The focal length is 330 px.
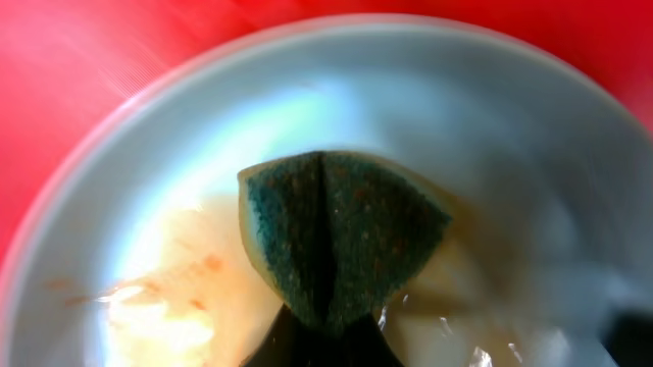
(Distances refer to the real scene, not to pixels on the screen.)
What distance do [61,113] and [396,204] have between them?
0.093 m

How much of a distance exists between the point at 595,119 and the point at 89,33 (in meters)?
0.139

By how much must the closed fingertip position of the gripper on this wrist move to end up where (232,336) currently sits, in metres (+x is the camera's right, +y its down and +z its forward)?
(-0.028, 0.012, 0.003)

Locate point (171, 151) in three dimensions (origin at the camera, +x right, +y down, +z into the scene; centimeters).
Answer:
(-4.1, -0.9, 8.7)

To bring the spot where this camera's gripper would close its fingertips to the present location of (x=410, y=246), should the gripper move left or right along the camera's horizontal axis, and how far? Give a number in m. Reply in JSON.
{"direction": "right", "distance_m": 0.024}

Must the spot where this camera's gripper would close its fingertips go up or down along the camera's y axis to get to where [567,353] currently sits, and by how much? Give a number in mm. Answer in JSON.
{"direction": "down", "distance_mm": 21}

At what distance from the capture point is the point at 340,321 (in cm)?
7.6

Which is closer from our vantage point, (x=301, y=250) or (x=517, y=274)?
(x=301, y=250)

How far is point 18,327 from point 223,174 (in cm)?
7.1

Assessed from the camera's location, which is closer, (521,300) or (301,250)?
(301,250)

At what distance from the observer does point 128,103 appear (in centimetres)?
8.6

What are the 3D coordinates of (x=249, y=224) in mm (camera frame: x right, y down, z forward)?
(-21, 11, 88)

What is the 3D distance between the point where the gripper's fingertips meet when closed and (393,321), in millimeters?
23

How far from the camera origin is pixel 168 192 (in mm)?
90

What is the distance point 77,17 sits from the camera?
8.4 cm

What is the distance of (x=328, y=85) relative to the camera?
0.284 feet

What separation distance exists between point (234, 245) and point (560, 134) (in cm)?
9.8

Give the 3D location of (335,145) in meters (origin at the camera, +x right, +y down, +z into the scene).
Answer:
(0.002, -0.011, 0.092)

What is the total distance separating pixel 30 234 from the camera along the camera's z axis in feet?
0.295

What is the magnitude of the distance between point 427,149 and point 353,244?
35 millimetres

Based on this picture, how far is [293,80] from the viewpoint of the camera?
0.086m

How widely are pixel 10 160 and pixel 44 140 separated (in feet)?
0.037

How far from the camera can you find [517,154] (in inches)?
3.70

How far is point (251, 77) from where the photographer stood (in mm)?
85
